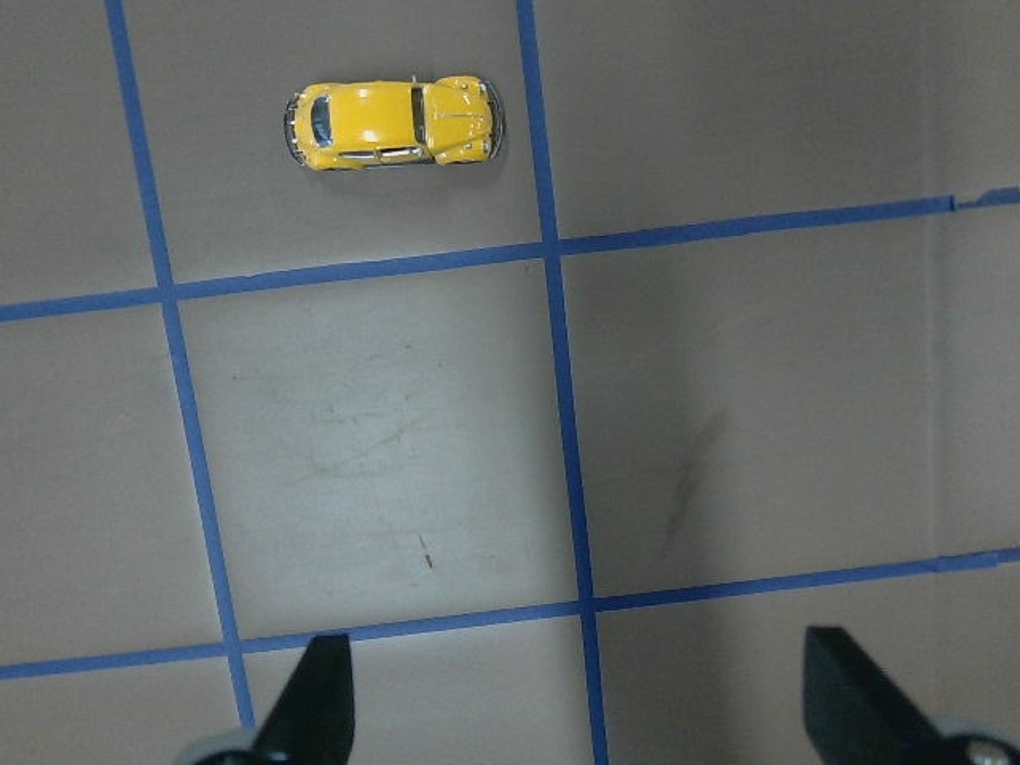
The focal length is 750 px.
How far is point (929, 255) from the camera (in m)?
0.468
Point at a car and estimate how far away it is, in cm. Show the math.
Position in the image: (341, 126)
Edge pixels: (284, 129), (503, 117)
Size in the image = √((503 − 284)² + (129 − 117)²) = 219 px
Actual size ≈ 12.7 cm
Distance = focal length × actual size / size in the image = 750 × 12.7 / 219 = 43.5 cm
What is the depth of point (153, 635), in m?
0.494
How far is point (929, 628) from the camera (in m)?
0.509
